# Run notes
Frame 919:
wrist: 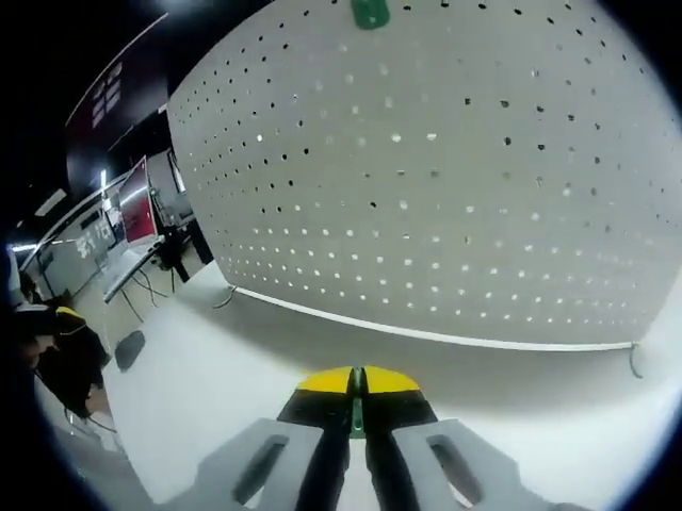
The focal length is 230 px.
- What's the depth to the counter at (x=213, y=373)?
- about 9.1 inches
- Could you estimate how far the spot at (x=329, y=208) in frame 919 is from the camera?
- about 7.7 inches
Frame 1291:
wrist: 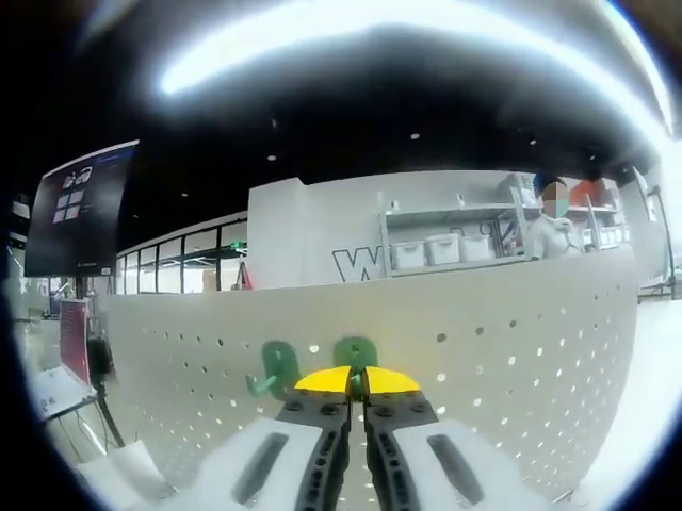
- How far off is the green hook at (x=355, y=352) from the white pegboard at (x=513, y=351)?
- about 4.1 inches
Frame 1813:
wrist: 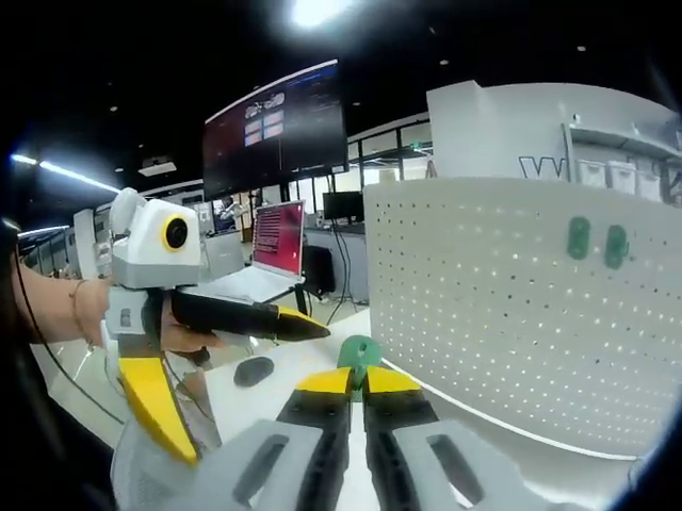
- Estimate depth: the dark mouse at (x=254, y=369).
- about 17.0 inches
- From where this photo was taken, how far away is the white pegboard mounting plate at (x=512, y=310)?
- about 9.0 inches
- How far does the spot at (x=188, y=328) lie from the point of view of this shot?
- about 6.4 inches
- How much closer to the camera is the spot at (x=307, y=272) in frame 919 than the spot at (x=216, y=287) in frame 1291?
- 128.8 inches
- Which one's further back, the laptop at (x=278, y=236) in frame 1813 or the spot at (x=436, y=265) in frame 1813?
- the laptop at (x=278, y=236) in frame 1813
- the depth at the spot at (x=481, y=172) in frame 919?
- about 5.0 inches
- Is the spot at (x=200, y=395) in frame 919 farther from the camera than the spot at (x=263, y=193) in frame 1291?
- no
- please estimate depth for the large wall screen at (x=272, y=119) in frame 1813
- about 21.7 inches
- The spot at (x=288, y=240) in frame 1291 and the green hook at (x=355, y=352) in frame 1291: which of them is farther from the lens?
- the spot at (x=288, y=240) in frame 1291
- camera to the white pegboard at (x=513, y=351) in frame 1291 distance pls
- about 4.4 inches
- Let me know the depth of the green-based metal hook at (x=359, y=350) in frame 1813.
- about 5.2 inches
